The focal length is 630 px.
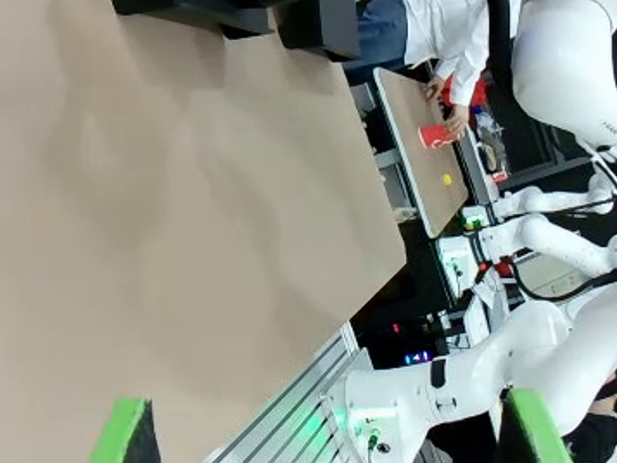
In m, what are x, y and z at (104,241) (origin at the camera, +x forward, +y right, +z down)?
(0.448, -0.151, 0.007)

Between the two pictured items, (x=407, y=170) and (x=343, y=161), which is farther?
(x=407, y=170)

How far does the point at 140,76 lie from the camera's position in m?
0.552

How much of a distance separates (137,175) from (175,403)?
7.43 inches

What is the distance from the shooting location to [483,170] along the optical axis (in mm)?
4031

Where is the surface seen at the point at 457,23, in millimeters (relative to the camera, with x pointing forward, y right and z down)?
(2306, 575, -814)

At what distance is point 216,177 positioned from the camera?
2.072ft

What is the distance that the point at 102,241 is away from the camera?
44.5 centimetres

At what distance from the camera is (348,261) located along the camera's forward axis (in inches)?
35.37

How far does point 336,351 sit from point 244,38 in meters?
0.568

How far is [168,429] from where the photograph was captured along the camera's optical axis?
44.9cm

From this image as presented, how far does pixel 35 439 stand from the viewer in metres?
0.335

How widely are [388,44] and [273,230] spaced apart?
1603 millimetres

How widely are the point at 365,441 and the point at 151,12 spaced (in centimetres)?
74.5

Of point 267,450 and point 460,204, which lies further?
point 460,204

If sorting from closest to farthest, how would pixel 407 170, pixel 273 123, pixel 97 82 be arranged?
pixel 97 82
pixel 273 123
pixel 407 170

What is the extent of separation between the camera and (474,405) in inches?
38.65
